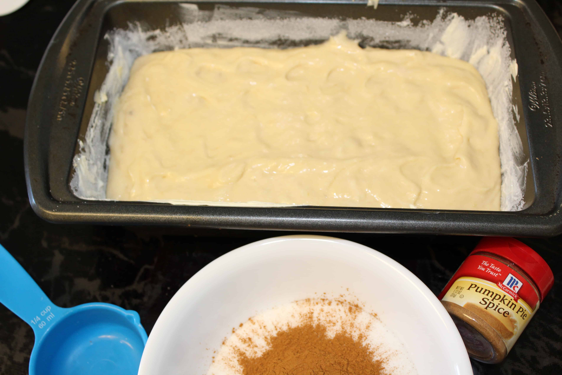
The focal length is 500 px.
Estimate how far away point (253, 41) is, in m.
0.378
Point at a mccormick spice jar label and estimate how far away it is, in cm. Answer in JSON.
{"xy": [494, 295], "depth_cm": 26.4}
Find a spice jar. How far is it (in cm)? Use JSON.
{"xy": [496, 296], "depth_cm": 26.4}
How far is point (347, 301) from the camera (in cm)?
28.5
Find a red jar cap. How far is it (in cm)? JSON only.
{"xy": [520, 260], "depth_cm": 26.8}
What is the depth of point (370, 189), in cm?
31.3
